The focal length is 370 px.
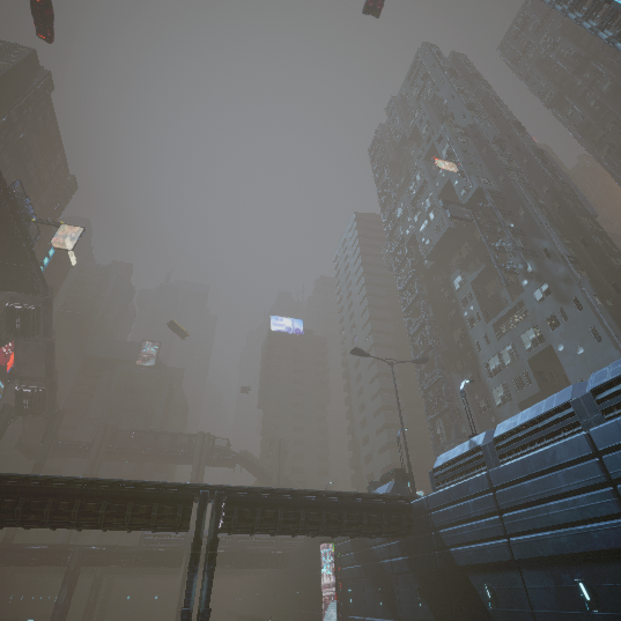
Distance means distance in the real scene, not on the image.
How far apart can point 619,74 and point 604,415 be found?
224 feet

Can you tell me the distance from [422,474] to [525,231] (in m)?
38.8

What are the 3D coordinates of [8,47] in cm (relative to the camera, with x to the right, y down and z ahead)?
(-4746, -4141, 5454)

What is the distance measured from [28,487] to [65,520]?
2645 millimetres

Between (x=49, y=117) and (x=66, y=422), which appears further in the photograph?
(x=66, y=422)

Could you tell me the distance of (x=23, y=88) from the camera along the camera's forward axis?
54858 millimetres

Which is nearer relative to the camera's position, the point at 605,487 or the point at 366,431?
the point at 605,487

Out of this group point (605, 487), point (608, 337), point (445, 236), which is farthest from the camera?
point (445, 236)

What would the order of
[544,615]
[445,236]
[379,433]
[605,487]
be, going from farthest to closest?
[379,433] > [445,236] > [544,615] > [605,487]

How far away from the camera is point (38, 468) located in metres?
54.1

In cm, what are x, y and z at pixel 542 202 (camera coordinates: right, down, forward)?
(2451, -1150, 3896)

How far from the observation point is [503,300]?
41.4 meters

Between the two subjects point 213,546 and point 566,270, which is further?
point 566,270

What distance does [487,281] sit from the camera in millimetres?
44180

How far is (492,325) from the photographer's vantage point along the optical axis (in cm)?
4050

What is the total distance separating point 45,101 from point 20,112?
12.0 m

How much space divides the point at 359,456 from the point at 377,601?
4152 centimetres

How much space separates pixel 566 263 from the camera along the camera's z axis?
3315 centimetres

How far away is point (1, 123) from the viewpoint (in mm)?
50500

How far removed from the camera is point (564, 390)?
16648 mm

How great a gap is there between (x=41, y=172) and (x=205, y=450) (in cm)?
5888

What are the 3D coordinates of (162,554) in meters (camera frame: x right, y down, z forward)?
(-18.75, 30.60, 48.44)

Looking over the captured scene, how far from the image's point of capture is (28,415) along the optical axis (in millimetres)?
55889
